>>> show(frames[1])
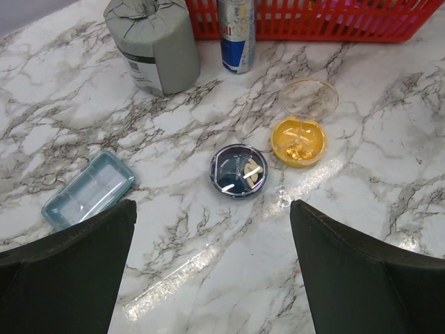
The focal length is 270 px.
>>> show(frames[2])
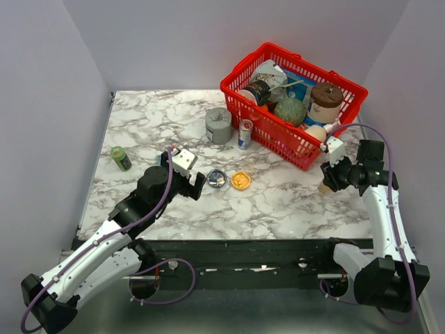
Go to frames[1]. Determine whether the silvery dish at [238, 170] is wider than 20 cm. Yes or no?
no
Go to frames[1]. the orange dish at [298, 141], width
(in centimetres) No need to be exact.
7
